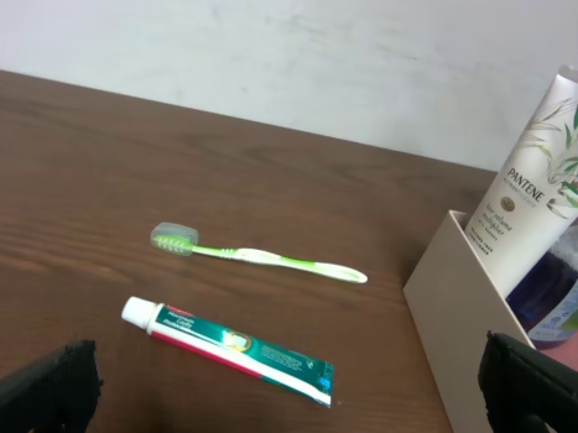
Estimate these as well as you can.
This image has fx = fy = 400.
range to the spot at pixel (x=321, y=89):
57.1 centimeters.
deeper of the table located at (x=241, y=407) and the spot at pixel (x=345, y=368):
The spot at pixel (x=345, y=368).
depth of the toothpaste tube located at (x=230, y=349):
25.6 centimeters.
sensor-to-green toothbrush located at (x=254, y=255) distance:
34.7 centimeters.
the spot at pixel (x=50, y=285) distance from viewpoint:
27.8 centimeters.
the spot at pixel (x=318, y=74) observed depth:
55.8 centimeters.
further back: the spot at pixel (x=327, y=24) or the spot at pixel (x=48, y=364):
The spot at pixel (x=327, y=24).
the spot at pixel (x=214, y=314) depth:
29.4 centimeters.
